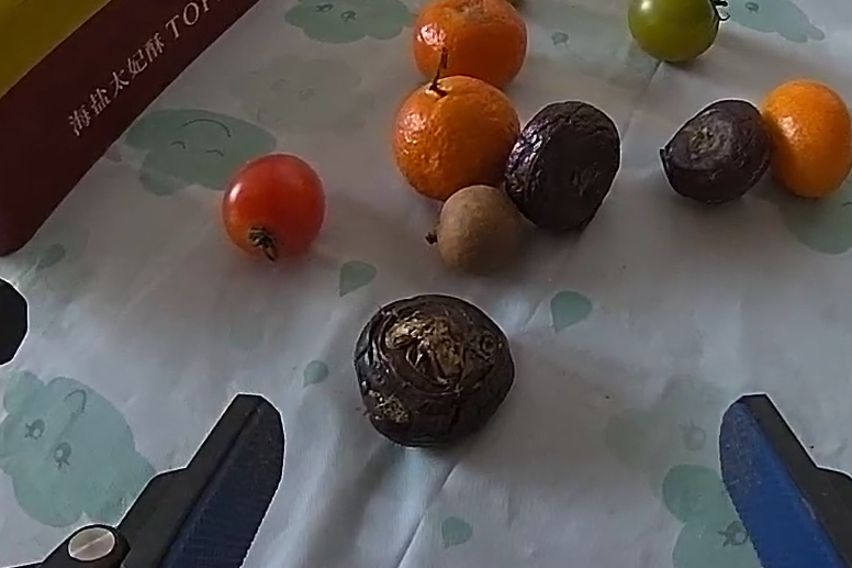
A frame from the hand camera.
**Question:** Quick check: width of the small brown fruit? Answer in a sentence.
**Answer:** The physical width of the small brown fruit comes out to 1.0 inches.

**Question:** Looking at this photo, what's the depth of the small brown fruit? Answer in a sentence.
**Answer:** From where the picture was taken, the small brown fruit is about 7.4 inches away.

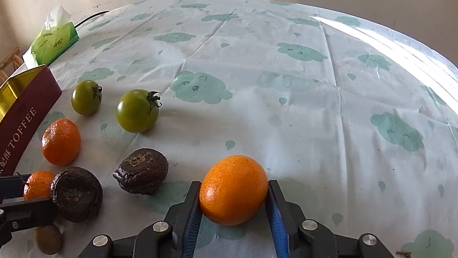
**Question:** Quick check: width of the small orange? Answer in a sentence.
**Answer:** The physical width of the small orange comes out to 1.3 inches.

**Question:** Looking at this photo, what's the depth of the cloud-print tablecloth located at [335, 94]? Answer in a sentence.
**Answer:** From where the picture was taken, the cloud-print tablecloth is about 7.4 inches away.

